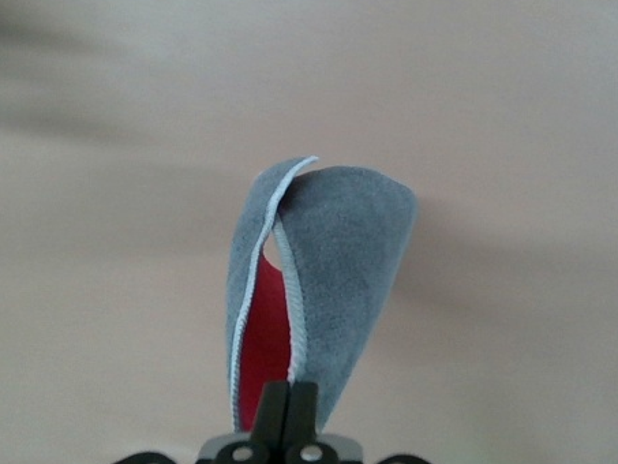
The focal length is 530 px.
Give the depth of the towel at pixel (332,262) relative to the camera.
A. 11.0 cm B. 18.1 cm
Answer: B. 18.1 cm
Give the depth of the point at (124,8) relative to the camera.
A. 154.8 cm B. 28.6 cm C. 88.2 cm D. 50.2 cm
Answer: D. 50.2 cm
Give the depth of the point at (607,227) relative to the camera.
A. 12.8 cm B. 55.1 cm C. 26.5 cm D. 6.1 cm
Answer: B. 55.1 cm
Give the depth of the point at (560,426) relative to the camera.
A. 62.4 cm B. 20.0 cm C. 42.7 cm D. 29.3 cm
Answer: A. 62.4 cm
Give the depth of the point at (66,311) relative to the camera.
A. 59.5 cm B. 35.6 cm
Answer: A. 59.5 cm
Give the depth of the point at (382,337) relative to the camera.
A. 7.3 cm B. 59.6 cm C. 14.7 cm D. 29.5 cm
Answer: B. 59.6 cm
